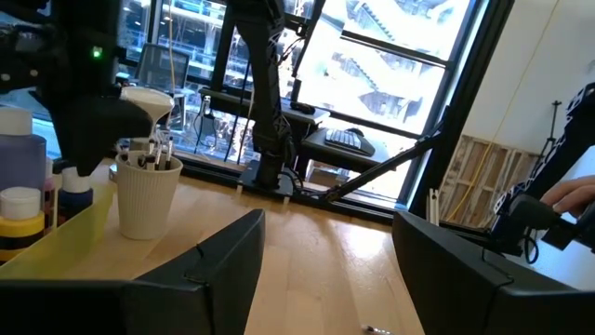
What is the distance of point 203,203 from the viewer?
572 millimetres

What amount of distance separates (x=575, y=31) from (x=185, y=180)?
12.399 feet

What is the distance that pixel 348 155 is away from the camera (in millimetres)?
1079

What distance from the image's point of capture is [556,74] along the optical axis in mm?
2916

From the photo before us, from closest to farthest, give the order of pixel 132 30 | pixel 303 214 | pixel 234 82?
pixel 303 214, pixel 234 82, pixel 132 30

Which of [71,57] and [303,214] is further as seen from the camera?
[303,214]

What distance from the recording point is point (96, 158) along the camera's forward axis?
1.049ft

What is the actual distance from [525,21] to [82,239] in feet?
12.167

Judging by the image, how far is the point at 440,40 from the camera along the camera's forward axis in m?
3.108

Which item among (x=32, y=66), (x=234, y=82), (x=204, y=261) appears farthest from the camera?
(x=234, y=82)

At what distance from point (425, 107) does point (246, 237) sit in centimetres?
357.0

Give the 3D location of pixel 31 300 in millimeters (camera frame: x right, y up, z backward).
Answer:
(-32, -15, -36)

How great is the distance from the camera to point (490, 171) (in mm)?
3265

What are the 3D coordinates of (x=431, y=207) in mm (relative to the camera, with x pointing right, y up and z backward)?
(289, -80, -660)

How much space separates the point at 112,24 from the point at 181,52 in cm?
318.6

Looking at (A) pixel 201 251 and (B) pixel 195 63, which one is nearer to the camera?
(A) pixel 201 251

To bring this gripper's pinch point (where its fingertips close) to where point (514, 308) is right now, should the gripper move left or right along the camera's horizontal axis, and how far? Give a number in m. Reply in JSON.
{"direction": "right", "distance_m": 0.028}

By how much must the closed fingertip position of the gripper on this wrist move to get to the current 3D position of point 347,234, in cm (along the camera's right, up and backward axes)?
(8.4, -11.1, -49.6)

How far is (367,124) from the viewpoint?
3350 mm

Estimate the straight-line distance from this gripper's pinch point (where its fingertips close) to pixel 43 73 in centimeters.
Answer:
30.3

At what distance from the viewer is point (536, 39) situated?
2.831 metres

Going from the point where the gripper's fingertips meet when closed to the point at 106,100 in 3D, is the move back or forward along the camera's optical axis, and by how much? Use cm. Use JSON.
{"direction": "forward", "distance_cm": 17.3}

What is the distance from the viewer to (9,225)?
263 millimetres

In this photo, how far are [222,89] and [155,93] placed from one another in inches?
24.18

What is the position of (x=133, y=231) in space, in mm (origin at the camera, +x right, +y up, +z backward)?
(-229, -83, -410)

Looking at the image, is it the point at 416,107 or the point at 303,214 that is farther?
the point at 416,107

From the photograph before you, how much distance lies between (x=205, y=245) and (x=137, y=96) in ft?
1.809
